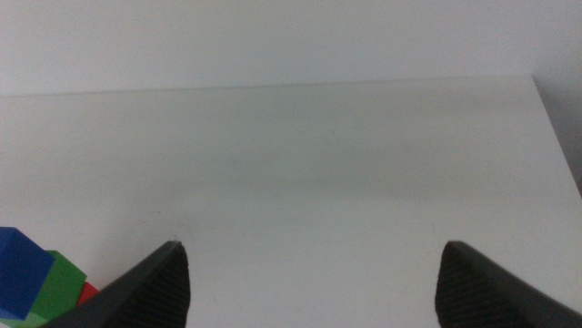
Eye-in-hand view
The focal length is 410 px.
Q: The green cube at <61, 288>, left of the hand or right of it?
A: To grasp the green cube at <61, 288>, the jaws have to slide left.
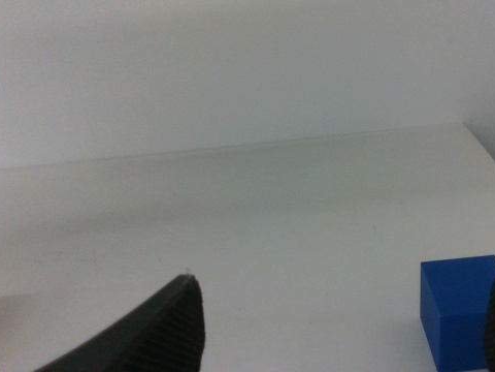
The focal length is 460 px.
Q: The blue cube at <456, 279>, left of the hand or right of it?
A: To grasp the blue cube at <456, 279>, the jaws have to slide right.
